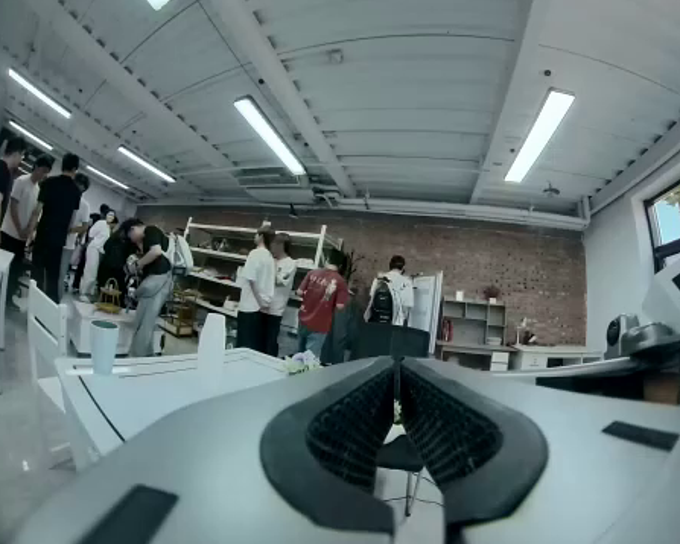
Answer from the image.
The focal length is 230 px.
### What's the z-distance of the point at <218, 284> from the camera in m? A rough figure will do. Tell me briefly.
About 4.1 m.

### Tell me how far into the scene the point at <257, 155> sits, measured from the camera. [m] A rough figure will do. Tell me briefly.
3.2 m or so.

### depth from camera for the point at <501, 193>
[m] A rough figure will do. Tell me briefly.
The depth is 2.6 m.

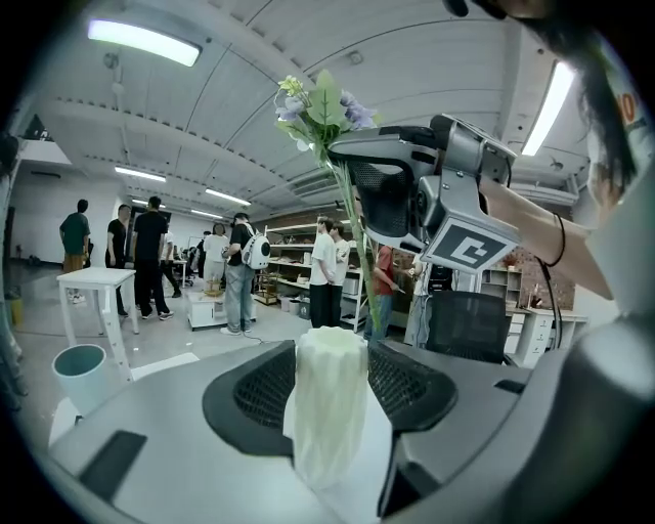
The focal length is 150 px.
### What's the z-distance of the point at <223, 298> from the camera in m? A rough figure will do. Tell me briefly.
About 1.9 m.

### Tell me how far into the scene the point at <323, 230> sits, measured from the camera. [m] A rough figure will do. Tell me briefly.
2.1 m or so.

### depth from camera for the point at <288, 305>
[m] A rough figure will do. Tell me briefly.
The depth is 2.9 m.

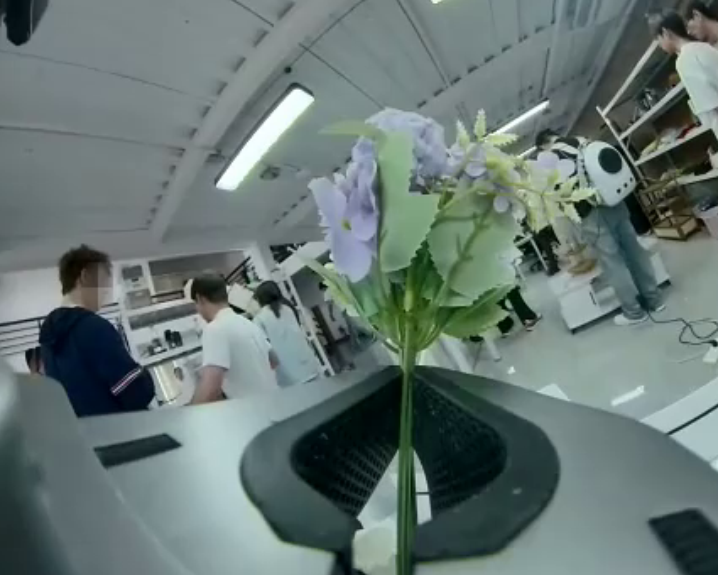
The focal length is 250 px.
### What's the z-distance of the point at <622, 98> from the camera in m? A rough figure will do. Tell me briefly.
About 1.5 m.

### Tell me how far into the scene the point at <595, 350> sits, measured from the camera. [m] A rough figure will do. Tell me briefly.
1.3 m or so.

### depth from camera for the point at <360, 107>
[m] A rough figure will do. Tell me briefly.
The depth is 2.2 m.

